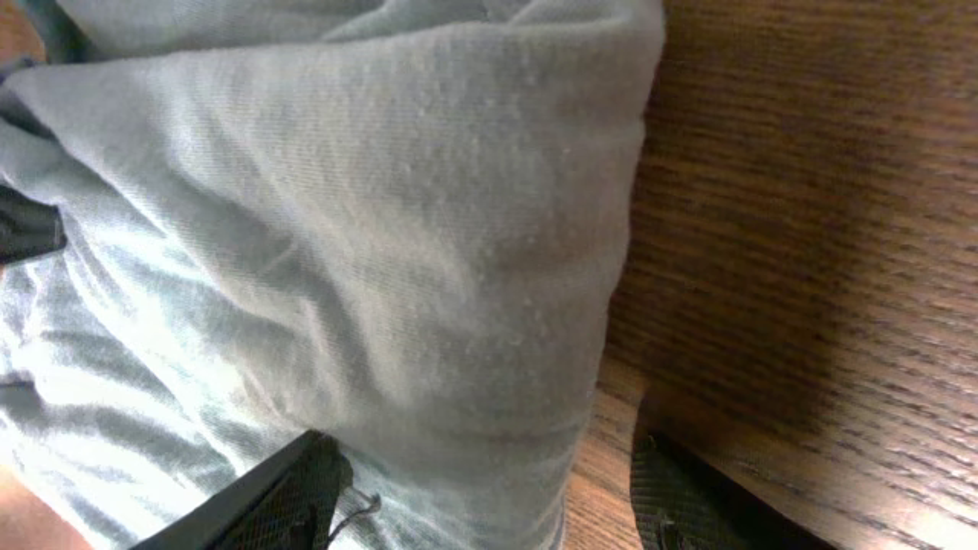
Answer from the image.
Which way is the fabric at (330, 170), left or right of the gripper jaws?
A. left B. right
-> A. left
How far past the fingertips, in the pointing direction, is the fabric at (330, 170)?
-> 1.4 cm
